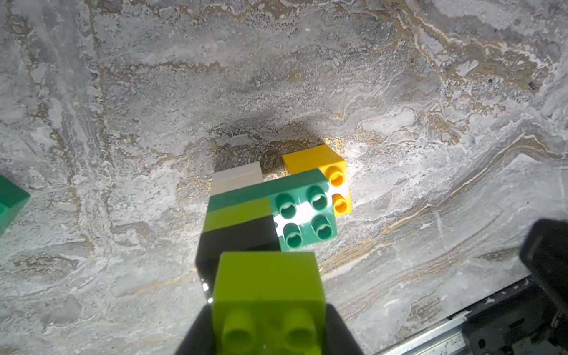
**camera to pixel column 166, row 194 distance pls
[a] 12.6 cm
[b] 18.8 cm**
b

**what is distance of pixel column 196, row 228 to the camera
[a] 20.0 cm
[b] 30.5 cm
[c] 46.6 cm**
a

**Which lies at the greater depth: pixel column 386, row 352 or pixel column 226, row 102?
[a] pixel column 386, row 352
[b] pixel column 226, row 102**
a

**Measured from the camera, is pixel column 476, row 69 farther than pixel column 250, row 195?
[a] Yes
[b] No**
a

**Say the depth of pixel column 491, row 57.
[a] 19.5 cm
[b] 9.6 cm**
a

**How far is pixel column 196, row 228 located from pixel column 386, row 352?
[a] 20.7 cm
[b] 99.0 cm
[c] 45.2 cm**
a

